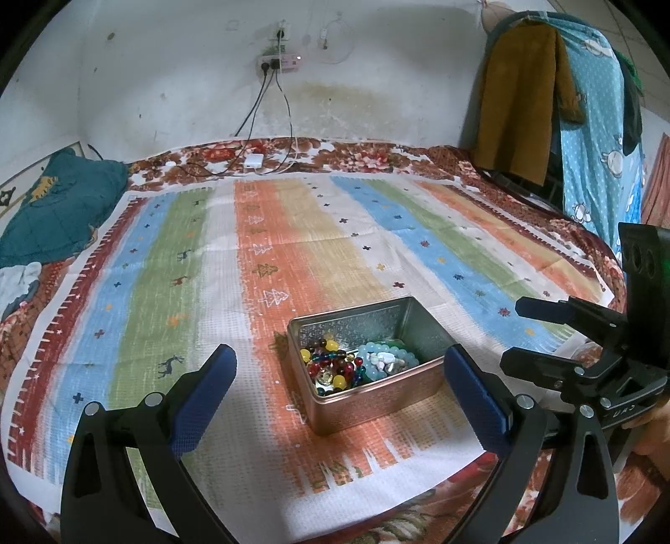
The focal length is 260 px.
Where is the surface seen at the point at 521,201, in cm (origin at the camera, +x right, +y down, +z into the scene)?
(87.5, -36.2, 97.2)

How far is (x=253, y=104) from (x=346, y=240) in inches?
33.92

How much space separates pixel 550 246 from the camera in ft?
2.077

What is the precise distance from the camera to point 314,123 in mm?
1030

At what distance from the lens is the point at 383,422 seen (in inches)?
8.52

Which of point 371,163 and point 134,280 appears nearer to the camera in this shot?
point 134,280

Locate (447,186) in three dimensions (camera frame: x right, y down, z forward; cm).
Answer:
(47.8, -40.1, 102.0)

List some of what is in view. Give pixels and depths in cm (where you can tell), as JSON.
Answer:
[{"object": "teal pillow", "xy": [55, 209]}, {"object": "open metal tin", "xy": [379, 404], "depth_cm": 20.0}, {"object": "floral bedspread", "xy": [356, 154], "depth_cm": 103.4}, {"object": "striped cloth", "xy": [292, 250], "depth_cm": 45.4}, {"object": "white charger", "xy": [253, 160], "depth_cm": 89.7}, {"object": "pale blue bead bracelet", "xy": [387, 357]}]

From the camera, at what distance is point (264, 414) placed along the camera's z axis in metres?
0.210

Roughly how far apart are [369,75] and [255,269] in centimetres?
112.4

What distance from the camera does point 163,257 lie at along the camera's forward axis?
1.287 feet

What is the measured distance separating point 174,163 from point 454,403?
1138 millimetres

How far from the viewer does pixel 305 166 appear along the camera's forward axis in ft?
2.941

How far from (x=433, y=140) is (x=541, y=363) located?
148.5 centimetres

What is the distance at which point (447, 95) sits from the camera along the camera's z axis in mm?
1093

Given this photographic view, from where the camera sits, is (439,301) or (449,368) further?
(439,301)

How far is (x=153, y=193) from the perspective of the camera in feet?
2.102
